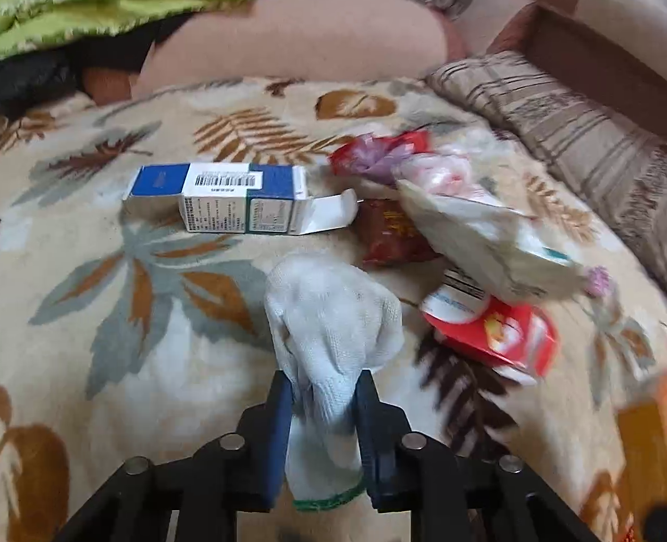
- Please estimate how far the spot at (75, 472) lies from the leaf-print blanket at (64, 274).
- 12.1cm
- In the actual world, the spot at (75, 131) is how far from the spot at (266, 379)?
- 39.4cm
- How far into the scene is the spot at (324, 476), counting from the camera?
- 10.0cm
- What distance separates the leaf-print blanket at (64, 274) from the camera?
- 14.9cm
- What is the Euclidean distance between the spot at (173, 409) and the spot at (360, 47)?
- 61.9cm
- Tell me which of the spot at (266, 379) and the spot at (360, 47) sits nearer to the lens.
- The spot at (266, 379)
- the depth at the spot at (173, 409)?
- 12.1cm
